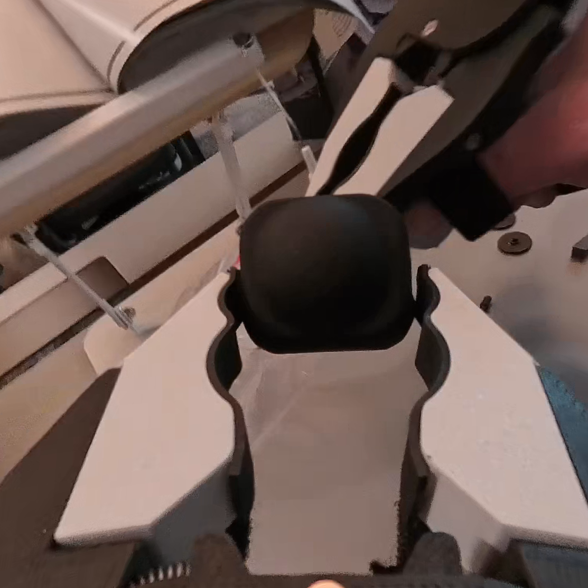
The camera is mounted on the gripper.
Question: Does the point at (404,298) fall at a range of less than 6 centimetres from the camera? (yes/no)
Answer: No.

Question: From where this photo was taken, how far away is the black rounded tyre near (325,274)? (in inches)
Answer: 4.4

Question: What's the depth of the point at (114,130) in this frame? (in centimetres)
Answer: 24.4

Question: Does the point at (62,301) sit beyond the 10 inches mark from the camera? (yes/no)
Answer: Yes.

